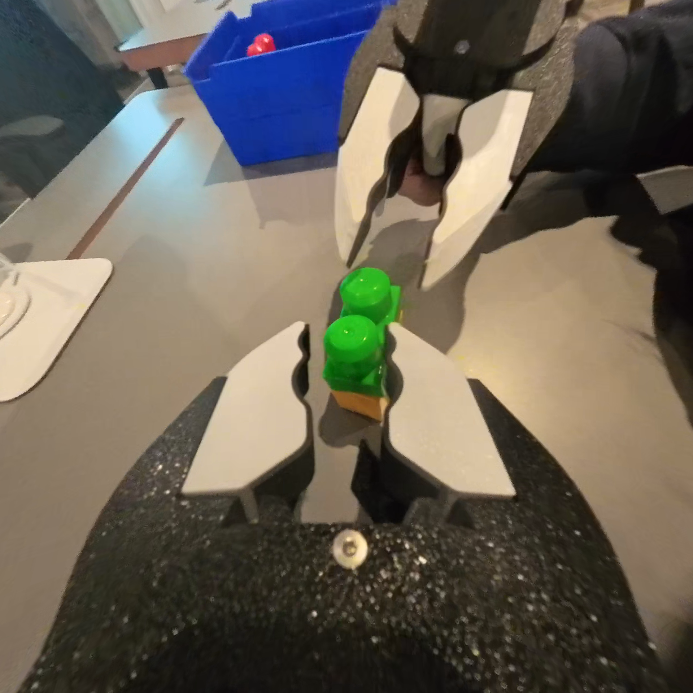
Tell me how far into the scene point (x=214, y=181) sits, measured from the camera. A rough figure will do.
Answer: Estimated at 38 centimeters.
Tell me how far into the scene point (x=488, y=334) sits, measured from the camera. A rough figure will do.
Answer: Estimated at 21 centimeters.
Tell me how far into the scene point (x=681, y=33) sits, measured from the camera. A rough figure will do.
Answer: Estimated at 18 centimeters.
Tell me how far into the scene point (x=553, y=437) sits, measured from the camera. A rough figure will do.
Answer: Estimated at 17 centimeters.
